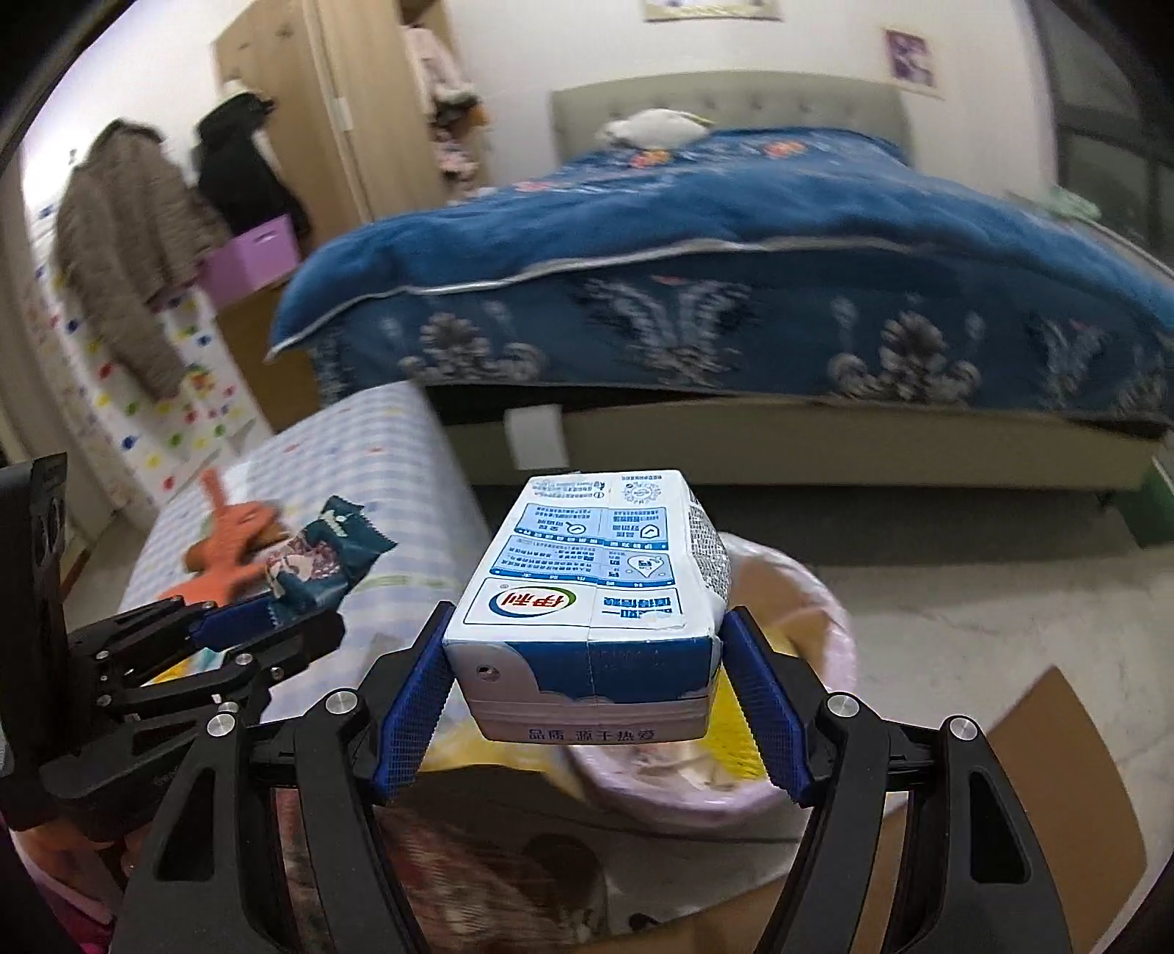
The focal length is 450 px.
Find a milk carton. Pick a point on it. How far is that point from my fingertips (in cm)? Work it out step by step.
Where the fingertips would meet: pixel (597, 623), depth: about 12.9 cm
Milk carton: pixel (585, 624), depth: about 10.4 cm
Forward = object depth - fingertip depth = 10.4 - 12.9 = -2.5 cm
Right of the fingertips: about -0.3 cm
Down from the fingertips: about -0.7 cm
Distance = sqrt(forward^2 + right^2 + down^2) = sqrt((-2.5)^2 + (-0.3)^2 + (-0.7)^2) = 2.6 cm
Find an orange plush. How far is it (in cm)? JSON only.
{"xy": [226, 574], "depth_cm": 28.4}
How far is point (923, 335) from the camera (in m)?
0.410
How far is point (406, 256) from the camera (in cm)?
48.7
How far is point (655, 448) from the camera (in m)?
0.665
